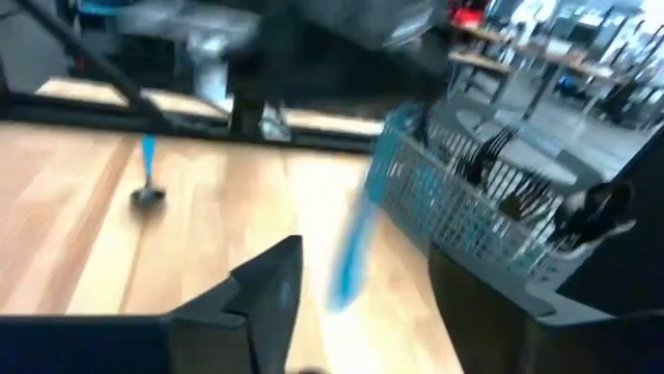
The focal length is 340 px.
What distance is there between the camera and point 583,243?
348 millimetres

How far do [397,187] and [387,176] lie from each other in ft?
0.092

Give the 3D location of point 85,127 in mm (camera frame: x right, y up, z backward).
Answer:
(-395, 97, -529)

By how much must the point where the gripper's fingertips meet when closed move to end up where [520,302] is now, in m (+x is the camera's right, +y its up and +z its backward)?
(0.025, -0.003, 0.046)

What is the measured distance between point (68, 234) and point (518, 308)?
0.442 meters

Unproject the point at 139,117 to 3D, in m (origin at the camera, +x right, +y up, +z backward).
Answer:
(-0.329, 0.119, -0.565)

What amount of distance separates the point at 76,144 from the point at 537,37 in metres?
3.893

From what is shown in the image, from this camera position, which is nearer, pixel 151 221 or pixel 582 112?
pixel 151 221

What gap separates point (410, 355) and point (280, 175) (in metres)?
0.337

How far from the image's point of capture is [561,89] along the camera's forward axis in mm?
4508

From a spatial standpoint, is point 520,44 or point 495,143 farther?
point 520,44

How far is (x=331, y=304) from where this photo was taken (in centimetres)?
37.6

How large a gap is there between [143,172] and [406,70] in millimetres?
468

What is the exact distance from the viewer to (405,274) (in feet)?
1.463

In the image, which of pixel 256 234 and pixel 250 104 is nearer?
pixel 256 234

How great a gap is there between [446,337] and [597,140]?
4.772 meters

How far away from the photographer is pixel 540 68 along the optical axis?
365.0cm

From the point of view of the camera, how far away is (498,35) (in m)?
3.327

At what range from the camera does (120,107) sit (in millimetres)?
575

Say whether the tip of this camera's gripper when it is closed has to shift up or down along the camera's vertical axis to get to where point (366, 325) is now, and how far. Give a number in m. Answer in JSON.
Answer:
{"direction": "down", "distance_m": 0.131}

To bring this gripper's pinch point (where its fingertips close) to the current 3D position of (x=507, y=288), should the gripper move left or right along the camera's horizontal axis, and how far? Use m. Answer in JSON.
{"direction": "right", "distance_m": 0.026}

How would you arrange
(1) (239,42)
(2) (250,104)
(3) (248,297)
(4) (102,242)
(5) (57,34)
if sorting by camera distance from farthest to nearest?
1. (2) (250,104)
2. (5) (57,34)
3. (4) (102,242)
4. (1) (239,42)
5. (3) (248,297)

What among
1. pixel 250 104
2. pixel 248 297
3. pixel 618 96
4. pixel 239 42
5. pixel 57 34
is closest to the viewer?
pixel 248 297

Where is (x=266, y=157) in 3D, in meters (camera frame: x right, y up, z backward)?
(-0.121, 0.055, -0.599)

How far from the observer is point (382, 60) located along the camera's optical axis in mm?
121

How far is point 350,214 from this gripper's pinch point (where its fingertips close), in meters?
0.415

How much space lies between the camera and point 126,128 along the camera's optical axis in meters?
0.546
